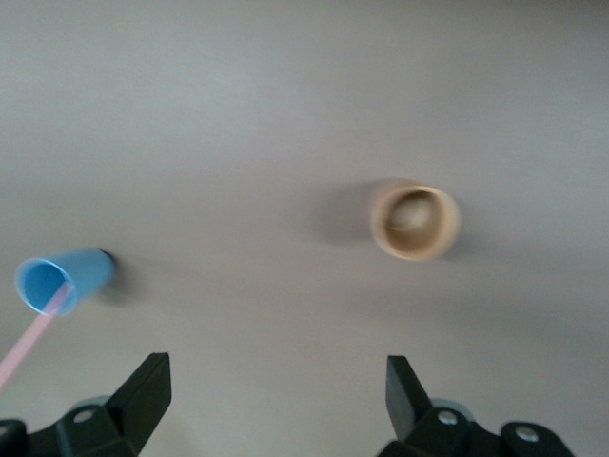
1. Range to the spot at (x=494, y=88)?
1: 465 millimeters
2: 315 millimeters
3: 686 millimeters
1
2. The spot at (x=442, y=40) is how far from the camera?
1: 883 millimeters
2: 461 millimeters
2
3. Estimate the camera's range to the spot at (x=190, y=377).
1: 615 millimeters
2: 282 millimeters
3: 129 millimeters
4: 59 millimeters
1
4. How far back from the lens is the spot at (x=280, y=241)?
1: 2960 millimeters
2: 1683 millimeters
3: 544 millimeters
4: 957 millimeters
3
